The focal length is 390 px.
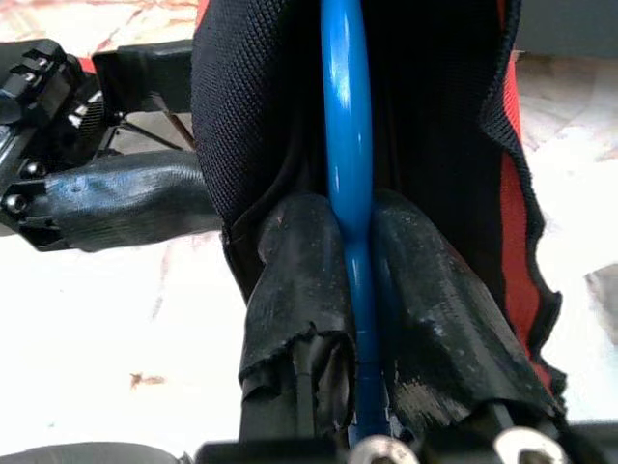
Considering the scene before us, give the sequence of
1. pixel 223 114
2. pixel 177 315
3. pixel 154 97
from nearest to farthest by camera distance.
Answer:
1. pixel 223 114
2. pixel 154 97
3. pixel 177 315

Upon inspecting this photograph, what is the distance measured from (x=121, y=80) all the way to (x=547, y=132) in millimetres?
985

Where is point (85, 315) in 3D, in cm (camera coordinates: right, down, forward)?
(-53.4, 21.0, 91.0)

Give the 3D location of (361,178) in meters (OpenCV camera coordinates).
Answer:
(0.010, -0.009, 0.076)

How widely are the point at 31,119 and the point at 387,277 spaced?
5.24 inches

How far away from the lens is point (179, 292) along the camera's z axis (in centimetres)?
90.6

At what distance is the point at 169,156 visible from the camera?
0.364 feet

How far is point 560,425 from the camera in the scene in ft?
0.203

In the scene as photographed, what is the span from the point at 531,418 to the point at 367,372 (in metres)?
0.028

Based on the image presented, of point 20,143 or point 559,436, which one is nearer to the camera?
point 559,436

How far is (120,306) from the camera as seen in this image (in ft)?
2.971

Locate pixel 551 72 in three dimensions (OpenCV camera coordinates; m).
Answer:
(0.621, -0.399, 1.008)

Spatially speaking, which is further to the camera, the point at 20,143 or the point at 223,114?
the point at 20,143

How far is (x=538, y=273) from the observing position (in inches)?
4.29

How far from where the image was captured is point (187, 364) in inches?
35.11

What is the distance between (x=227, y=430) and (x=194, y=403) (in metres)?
0.102

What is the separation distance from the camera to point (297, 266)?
0.207 ft

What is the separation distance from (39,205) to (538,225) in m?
0.143

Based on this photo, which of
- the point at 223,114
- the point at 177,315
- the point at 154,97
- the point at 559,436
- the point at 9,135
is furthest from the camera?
the point at 177,315

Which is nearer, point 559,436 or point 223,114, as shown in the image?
point 559,436

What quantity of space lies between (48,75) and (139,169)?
0.064m

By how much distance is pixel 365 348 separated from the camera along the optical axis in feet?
0.243

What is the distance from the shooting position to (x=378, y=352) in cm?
7.3
